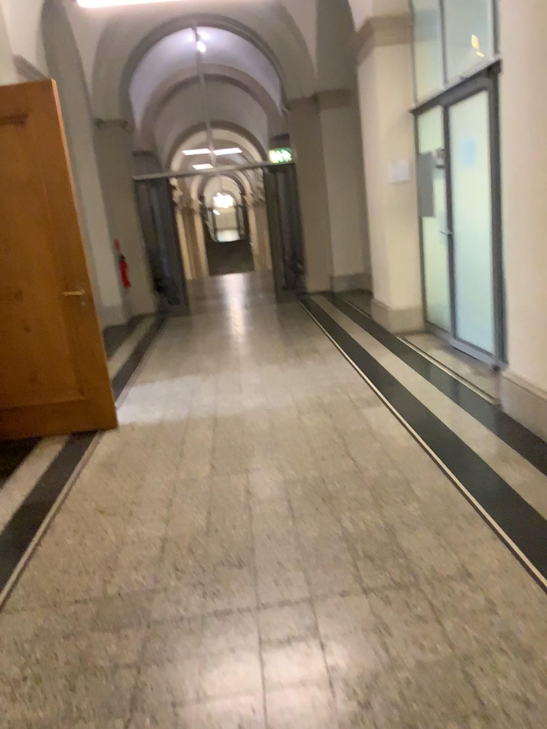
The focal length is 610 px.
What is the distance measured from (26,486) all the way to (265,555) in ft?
5.69

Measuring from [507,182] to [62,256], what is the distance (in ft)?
9.34

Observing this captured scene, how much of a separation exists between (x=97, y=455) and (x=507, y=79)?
327 cm

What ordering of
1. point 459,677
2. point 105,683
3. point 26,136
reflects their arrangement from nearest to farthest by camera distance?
point 459,677 → point 105,683 → point 26,136

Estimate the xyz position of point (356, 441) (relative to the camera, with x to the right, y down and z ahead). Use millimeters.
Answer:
(493, 479, 3666)

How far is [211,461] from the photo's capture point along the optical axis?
143 inches

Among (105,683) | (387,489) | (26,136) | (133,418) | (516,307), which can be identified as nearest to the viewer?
(105,683)

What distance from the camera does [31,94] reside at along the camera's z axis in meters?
3.93

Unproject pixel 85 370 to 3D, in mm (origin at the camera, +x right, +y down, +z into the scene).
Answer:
(-1342, 56, 4297)

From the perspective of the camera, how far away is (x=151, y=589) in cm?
239

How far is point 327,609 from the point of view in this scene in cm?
216

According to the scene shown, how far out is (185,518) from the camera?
9.66ft

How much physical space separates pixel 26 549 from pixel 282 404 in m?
2.15

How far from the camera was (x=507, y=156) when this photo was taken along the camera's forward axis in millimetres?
3295

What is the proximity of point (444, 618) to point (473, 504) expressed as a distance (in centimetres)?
82

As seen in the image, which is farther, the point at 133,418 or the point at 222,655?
the point at 133,418

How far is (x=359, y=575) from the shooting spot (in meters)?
2.33

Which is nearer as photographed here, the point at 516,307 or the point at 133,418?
the point at 516,307

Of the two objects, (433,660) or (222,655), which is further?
(222,655)

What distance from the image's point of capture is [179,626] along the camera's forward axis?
7.09ft

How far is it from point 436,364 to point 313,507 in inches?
96.7

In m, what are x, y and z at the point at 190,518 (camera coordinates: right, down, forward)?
(-0.41, 0.76, 2.94)

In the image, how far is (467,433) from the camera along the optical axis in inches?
141
